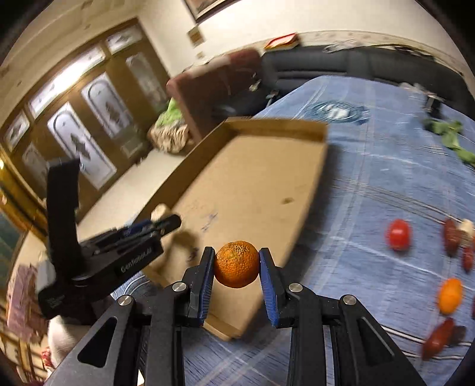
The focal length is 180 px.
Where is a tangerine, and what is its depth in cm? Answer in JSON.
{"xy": [236, 262], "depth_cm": 10.2}
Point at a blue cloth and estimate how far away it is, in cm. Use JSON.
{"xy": [389, 169], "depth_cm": 18.5}
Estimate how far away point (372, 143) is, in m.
0.227
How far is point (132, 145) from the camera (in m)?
2.745
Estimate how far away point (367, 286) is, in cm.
12.2
